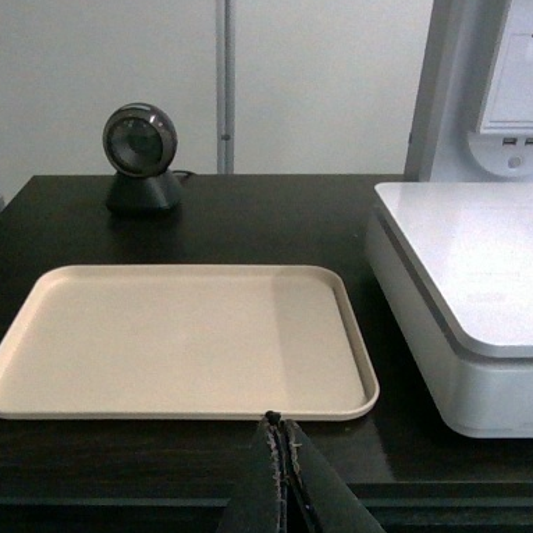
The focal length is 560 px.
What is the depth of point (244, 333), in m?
0.49
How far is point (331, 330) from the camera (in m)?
0.49
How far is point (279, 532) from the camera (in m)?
0.07
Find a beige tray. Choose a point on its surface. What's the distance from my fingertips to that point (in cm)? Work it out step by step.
Where the fingertips would meet: at (270, 438), depth ≈ 10.0 cm
Beige tray: at (177, 341), depth ≈ 48.4 cm
Ahead = object depth - fingertip depth = 48.4 - 10.0 = 38.4 cm
Right of the fingertips ≈ -4.7 cm
Down from the fingertips ≈ 0.2 cm
Total distance = √(ahead² + right² + down²) = √(38.4² + (-4.7)² + 0.2²) = 38.7 cm
